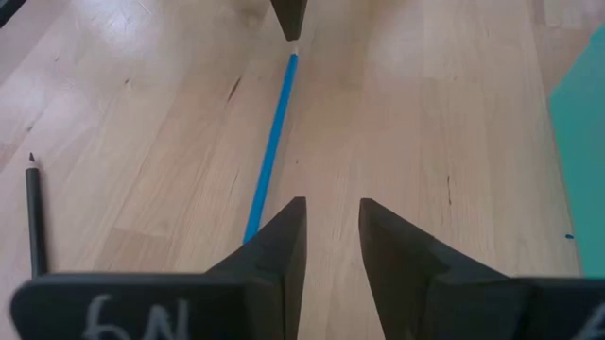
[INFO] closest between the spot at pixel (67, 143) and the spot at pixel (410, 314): The spot at pixel (410, 314)
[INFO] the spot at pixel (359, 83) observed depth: 241 mm
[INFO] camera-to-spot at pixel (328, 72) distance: 246 mm
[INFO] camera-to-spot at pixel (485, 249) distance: 184 mm
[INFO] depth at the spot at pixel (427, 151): 214 mm
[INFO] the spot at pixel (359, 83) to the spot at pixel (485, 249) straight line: 144 mm
